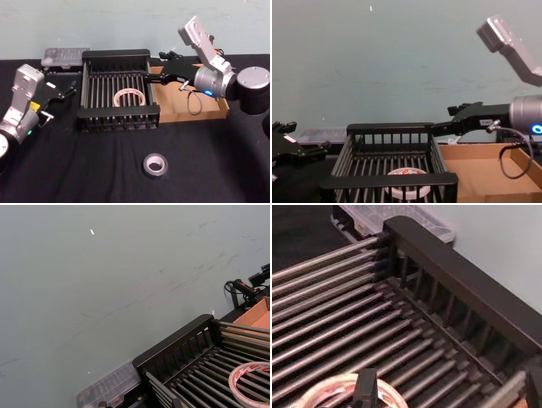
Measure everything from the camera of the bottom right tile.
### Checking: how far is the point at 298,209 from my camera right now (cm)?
The depth is 54.2 centimeters.

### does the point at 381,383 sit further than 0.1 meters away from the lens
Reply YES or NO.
YES

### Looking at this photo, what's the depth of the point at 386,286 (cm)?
Estimated at 42.8 centimeters.

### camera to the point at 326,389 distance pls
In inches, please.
Its depth is about 12.6 inches.

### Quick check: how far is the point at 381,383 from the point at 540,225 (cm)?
Roughly 21.2 centimeters in a straight line.

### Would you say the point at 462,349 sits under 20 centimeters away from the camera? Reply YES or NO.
NO

